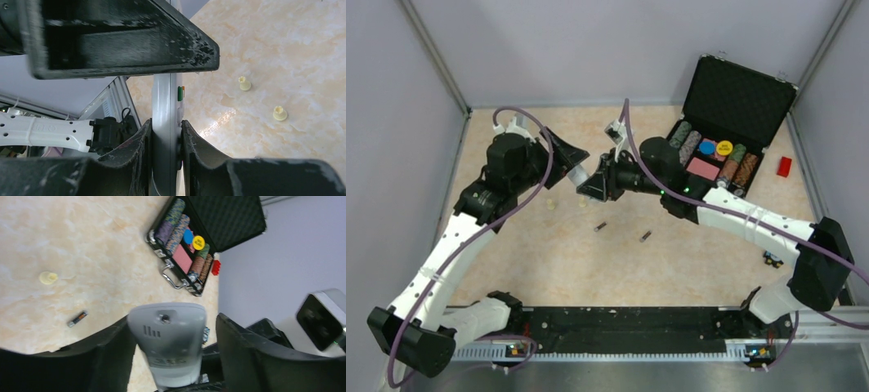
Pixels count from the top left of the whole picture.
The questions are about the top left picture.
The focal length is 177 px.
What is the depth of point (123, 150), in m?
0.085
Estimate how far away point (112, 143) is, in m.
0.411
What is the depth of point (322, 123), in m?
0.302
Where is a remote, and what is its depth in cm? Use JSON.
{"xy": [165, 106], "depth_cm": 11.0}
